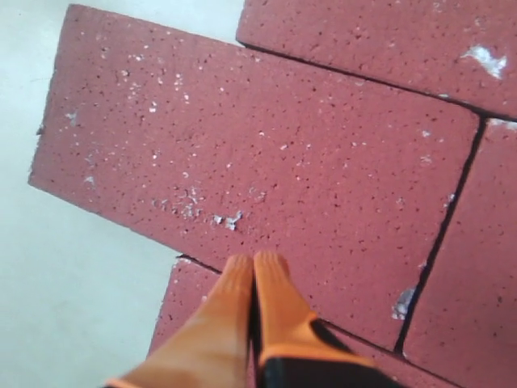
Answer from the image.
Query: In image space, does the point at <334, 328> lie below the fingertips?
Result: Yes.
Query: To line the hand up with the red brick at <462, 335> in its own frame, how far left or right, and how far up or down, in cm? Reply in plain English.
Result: It's 9.3 centimeters right and 5.8 centimeters down.
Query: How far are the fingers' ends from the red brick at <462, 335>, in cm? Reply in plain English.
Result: I estimate 11.7 centimeters.
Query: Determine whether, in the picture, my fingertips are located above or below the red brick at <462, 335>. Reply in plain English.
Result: The fingertips appear above the red brick at <462, 335> in the picture.
